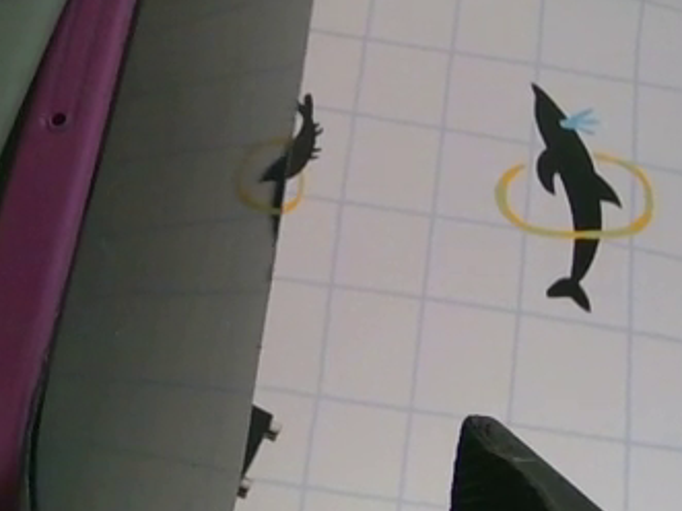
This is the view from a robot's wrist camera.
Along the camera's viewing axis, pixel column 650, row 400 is 26.7 inches out.
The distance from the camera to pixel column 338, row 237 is 25.2 inches.
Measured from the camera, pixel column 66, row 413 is 2.8 inches away.
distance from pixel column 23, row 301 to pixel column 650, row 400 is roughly 26.6 inches
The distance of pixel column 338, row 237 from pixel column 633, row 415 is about 10.6 inches.
